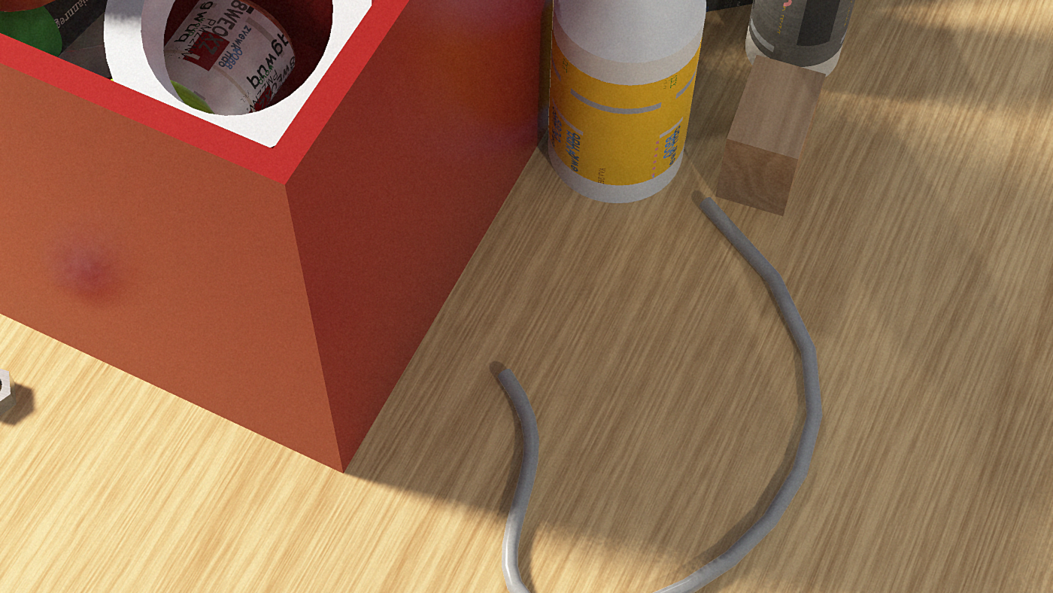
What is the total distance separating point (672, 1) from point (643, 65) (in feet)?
0.095

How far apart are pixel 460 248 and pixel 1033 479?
26.5cm

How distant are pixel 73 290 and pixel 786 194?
0.315m

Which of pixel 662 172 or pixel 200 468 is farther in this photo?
pixel 662 172

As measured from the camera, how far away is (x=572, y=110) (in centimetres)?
73.6

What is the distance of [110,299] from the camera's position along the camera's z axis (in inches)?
26.49

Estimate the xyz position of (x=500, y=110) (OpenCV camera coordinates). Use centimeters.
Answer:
(-1.1, -7.9, 71.5)

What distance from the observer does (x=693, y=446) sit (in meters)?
0.721

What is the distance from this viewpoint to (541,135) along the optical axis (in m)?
0.797

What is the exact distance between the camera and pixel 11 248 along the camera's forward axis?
0.677m

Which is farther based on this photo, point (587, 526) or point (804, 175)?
point (804, 175)

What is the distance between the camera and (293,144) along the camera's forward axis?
530 mm

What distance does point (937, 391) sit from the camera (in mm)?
736

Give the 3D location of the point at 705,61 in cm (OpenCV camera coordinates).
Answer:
(8.8, -11.5, 82.4)

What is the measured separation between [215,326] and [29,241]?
0.277 ft

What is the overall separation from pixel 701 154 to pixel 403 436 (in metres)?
0.200

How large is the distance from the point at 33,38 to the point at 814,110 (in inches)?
13.65

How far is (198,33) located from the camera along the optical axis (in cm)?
75.9

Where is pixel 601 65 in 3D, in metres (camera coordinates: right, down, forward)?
(0.031, -0.095, 0.697)

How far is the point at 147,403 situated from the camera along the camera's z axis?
72.8cm
